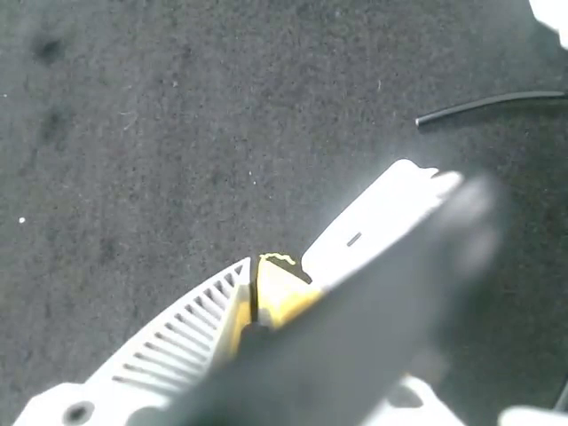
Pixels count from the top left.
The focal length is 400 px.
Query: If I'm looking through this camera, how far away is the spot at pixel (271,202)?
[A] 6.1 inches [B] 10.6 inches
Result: [A]
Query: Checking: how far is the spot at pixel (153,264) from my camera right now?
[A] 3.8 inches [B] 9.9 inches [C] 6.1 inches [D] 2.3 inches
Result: [C]
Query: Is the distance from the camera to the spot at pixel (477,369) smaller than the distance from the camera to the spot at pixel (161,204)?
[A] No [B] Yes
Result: [B]
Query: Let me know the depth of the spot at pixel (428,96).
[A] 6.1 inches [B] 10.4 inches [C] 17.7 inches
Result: [A]
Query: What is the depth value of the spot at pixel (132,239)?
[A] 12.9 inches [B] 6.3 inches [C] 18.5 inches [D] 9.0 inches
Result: [B]
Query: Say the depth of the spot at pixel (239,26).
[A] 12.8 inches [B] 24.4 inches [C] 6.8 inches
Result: [C]
